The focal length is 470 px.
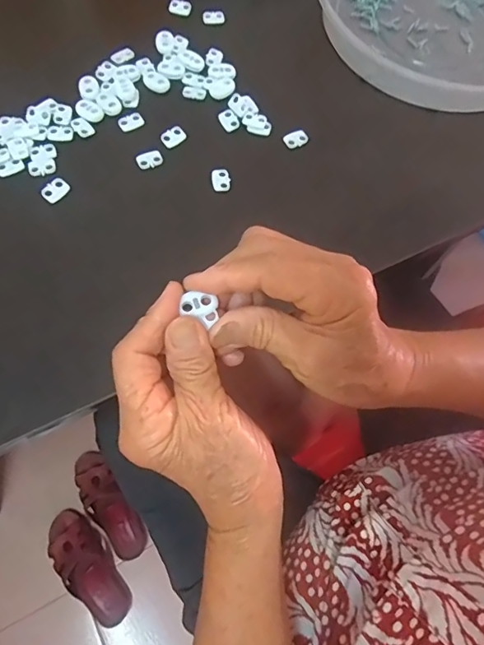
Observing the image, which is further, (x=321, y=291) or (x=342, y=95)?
(x=342, y=95)

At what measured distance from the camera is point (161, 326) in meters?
0.233

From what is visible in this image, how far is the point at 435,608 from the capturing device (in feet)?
0.740

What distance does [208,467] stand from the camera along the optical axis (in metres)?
0.224

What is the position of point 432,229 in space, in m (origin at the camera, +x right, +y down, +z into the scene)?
(0.160, -0.078, 0.393)

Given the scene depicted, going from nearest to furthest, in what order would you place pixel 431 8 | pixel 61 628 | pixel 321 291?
pixel 321 291
pixel 431 8
pixel 61 628

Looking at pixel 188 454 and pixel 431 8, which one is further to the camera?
pixel 431 8

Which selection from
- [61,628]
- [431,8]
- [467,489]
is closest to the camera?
[467,489]

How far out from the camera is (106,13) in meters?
0.431

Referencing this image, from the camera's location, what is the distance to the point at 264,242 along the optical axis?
0.240 m

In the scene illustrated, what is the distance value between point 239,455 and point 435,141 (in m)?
0.321

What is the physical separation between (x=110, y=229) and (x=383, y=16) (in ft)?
1.072

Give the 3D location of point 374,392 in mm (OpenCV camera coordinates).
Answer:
(68, 36, 241)

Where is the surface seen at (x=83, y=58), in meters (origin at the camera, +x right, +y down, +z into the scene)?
(-0.141, -0.236, 0.417)

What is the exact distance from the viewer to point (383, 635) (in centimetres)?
23.8

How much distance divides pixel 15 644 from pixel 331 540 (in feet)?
2.746

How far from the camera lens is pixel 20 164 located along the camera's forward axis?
33.9 centimetres

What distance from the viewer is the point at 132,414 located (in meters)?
0.218

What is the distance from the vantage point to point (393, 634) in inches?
9.20

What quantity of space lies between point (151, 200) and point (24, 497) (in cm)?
85.2

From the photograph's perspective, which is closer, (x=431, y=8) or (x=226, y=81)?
(x=226, y=81)

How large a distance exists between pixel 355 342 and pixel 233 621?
155 millimetres

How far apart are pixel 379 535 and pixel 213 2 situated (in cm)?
46.5
